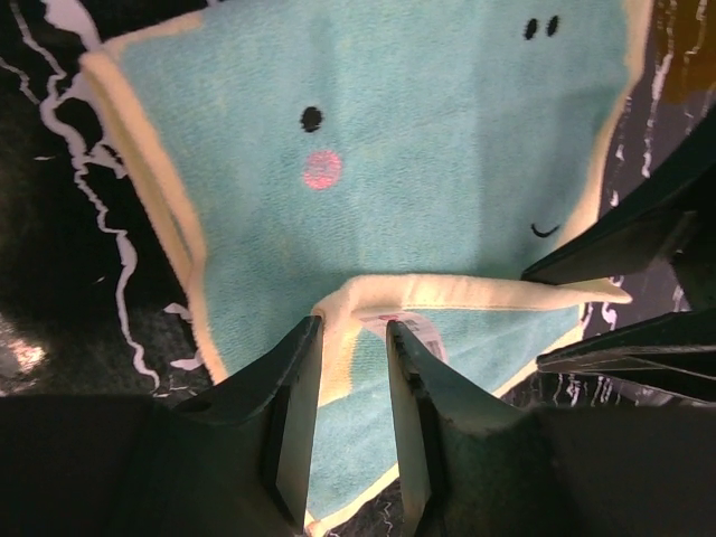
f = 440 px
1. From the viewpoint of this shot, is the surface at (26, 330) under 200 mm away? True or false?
true
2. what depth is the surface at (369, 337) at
The depth is 196 mm.
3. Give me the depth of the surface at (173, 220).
Somewhere near 140 mm.
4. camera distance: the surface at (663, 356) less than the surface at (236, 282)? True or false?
false
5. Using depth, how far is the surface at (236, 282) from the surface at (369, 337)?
Estimated: 68 mm.
